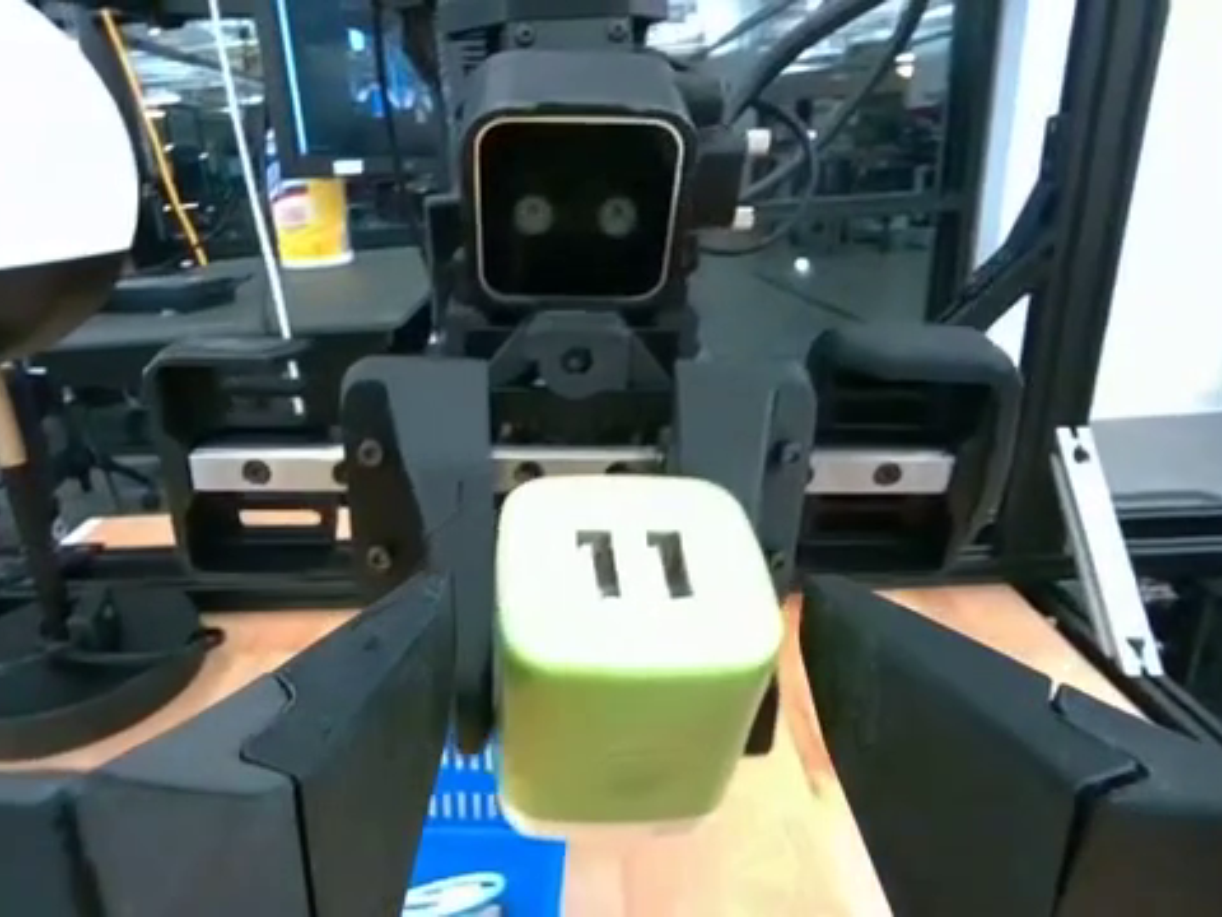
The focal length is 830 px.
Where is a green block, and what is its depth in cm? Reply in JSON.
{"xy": [640, 620], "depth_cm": 9.8}
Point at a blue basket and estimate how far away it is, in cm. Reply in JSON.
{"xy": [487, 869], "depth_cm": 35.8}
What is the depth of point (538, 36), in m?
0.205
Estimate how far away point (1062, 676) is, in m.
0.470
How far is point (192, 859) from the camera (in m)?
0.044
